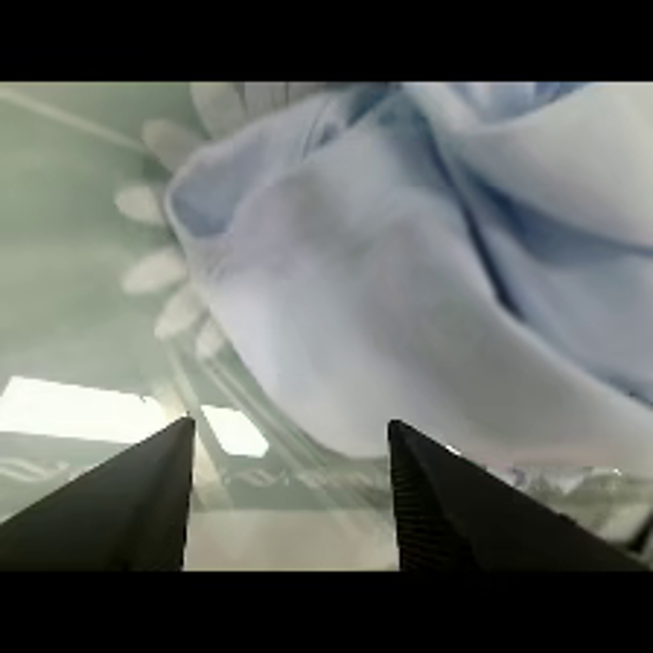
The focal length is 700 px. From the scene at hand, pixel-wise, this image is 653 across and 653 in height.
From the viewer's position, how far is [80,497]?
0.083m

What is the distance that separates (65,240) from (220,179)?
5.0cm

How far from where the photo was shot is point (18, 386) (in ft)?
0.699

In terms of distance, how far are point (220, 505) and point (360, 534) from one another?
108 mm

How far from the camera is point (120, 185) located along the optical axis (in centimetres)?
20.1

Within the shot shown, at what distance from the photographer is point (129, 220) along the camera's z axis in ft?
0.681

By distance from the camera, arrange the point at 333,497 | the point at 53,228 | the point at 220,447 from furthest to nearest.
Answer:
the point at 333,497 → the point at 220,447 → the point at 53,228

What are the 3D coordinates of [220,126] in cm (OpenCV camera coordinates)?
(-2.5, -6.4, 21.1)

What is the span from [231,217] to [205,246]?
13 millimetres

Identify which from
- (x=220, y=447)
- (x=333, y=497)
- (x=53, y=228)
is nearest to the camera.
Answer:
(x=53, y=228)

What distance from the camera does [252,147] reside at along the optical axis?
218 millimetres

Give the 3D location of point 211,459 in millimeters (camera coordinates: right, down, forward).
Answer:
(-37, 48, 280)

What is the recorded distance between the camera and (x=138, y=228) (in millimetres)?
210

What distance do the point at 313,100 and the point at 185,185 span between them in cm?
4.9

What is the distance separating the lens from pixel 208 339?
24.7 centimetres

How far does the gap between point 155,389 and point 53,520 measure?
0.169 meters

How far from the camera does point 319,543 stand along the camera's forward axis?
36.0 cm

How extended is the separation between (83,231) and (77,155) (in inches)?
0.86

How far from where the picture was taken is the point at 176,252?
0.222 meters

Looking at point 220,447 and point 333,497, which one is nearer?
point 220,447

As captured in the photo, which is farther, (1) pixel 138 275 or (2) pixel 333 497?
(2) pixel 333 497

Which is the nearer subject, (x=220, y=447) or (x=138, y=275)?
(x=138, y=275)

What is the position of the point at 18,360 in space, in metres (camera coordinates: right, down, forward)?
(-0.085, 0.007, 0.207)
